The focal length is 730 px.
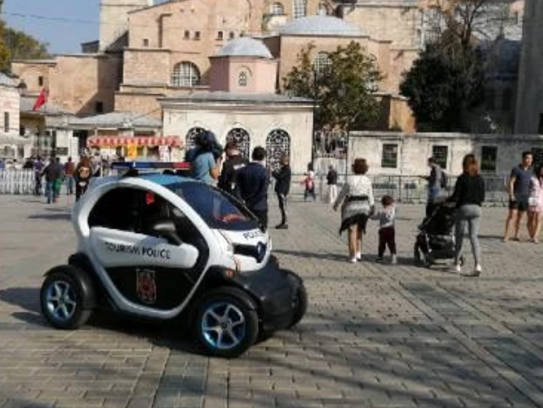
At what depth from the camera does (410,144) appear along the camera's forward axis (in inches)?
1538

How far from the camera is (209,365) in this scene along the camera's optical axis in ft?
20.4

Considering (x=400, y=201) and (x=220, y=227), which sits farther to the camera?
(x=400, y=201)

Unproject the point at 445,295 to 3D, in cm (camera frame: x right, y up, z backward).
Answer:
(223, -117, -942)

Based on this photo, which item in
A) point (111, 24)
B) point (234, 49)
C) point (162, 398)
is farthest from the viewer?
point (111, 24)

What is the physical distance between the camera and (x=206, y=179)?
459 inches

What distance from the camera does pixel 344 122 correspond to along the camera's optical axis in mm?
52595

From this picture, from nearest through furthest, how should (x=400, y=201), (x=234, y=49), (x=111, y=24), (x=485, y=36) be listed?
(x=400, y=201), (x=234, y=49), (x=485, y=36), (x=111, y=24)

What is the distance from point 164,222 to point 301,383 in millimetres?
1962

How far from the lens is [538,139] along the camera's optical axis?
3970 cm

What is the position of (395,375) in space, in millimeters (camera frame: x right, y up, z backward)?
(1023, -1410, -6058)

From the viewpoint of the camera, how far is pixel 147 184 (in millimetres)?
6889

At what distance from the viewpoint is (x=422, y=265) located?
39.0 ft

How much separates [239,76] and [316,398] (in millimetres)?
48414

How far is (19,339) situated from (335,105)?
46.3m

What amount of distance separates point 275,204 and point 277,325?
1862 centimetres

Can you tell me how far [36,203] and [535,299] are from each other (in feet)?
58.6

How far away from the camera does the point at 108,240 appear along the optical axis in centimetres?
698

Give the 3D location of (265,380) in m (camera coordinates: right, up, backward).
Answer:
(-0.05, -1.41, -5.86)

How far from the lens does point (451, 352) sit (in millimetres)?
6747

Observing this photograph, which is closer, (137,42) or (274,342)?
(274,342)

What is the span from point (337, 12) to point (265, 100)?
3617 cm
